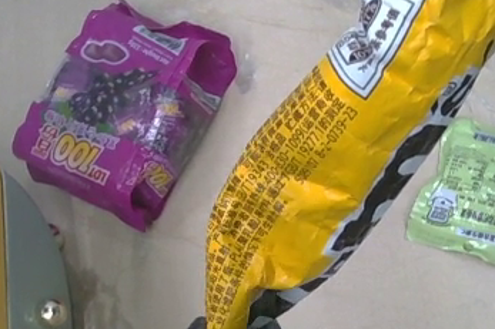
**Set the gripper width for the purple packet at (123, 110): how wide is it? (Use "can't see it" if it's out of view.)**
13.5 cm

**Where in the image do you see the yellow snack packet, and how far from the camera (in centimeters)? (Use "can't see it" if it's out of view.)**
(344, 133), 9.5 cm

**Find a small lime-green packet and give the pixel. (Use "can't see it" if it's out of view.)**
(485, 192)

